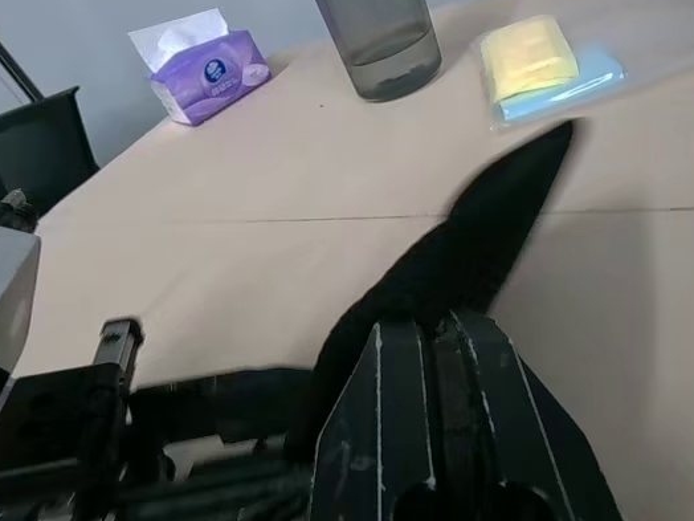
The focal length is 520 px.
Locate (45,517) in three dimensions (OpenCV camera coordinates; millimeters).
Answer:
(-73, 62, 125)

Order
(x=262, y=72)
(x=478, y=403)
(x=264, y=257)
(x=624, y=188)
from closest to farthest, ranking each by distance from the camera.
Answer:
(x=478, y=403), (x=624, y=188), (x=264, y=257), (x=262, y=72)

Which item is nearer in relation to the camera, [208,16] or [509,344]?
[509,344]

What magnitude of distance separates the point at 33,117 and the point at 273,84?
0.584 meters

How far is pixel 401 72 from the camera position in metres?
0.407

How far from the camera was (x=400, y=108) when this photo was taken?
40.6cm

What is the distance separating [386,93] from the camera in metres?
0.421

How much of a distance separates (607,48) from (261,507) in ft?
1.125

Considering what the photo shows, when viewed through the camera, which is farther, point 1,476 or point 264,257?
point 264,257

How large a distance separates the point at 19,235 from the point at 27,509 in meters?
0.066

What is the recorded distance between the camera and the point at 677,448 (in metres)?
0.143

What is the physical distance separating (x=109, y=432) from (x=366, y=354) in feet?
0.324

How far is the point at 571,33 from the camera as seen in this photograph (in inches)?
14.66

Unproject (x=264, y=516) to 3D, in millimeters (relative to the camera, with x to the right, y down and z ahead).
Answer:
(-21, 65, 130)

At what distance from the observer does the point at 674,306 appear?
0.178 meters

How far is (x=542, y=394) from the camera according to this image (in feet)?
0.219

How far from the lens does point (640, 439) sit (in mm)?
149

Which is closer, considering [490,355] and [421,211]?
[490,355]

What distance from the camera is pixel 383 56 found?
15.91 inches

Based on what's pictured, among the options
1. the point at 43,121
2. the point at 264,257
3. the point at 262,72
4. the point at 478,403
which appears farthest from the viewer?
the point at 43,121

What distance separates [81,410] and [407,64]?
345 mm

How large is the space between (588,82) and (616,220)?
0.391 feet

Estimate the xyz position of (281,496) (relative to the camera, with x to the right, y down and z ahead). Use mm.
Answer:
(-17, 60, 131)
